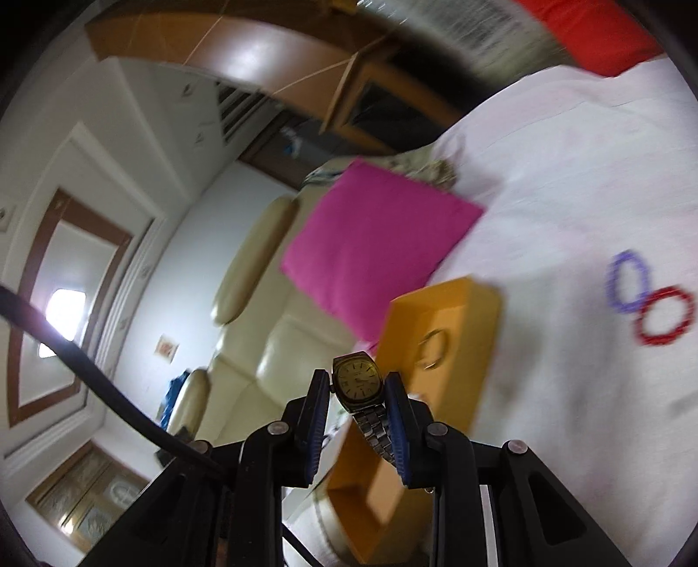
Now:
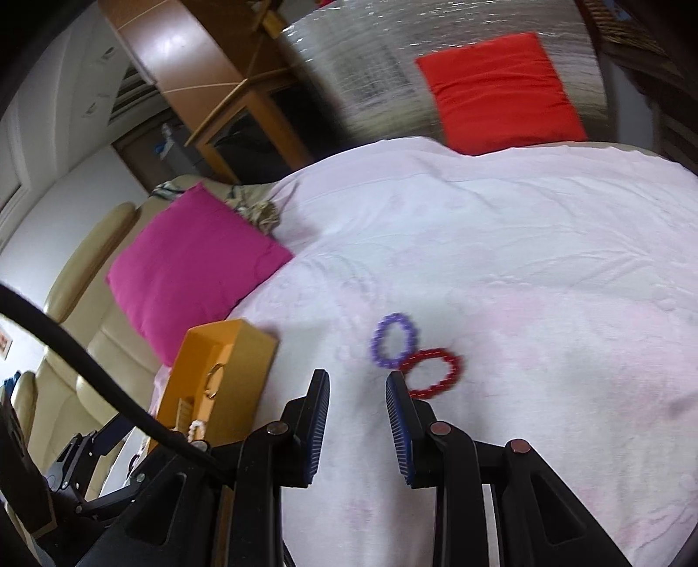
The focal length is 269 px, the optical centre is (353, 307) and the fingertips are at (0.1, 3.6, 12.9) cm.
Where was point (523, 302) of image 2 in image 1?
out of view
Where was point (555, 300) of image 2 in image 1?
out of view
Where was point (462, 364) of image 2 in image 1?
[695, 301]
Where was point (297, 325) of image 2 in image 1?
[518, 277]
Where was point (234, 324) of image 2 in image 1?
[453, 285]
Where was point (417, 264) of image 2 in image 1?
[625, 196]
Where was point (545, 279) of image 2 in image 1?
out of view
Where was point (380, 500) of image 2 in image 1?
[628, 468]
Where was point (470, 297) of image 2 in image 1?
[686, 227]
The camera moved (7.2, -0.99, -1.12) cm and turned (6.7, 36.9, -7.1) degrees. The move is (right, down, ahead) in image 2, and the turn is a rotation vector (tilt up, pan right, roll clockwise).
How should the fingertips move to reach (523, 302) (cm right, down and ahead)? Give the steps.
Same point in image 1: out of view, so can't triangulate
Depth by eye ≈ 21.2 cm
Right of the camera ≈ 15.7 cm
Down from the camera ≈ -0.5 cm
From the fingertips = (right, down, depth) − fingertips = (15.7, -0.5, 21.2) − (0.1, 3.6, 12.9) = (15.6, -4.1, 8.3) cm
Between the fingers? no
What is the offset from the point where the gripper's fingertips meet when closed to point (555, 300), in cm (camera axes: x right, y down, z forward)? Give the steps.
Same point in image 1: out of view, so can't triangulate
Depth by eye ≈ 19.3 cm
Right of the camera ≈ 18.4 cm
Down from the camera ≈ -0.7 cm
From the fingertips = (right, down, depth) − fingertips = (18.4, -0.7, 19.3) − (0.1, 3.6, 12.9) = (18.3, -4.3, 6.4) cm
Between the fingers? no
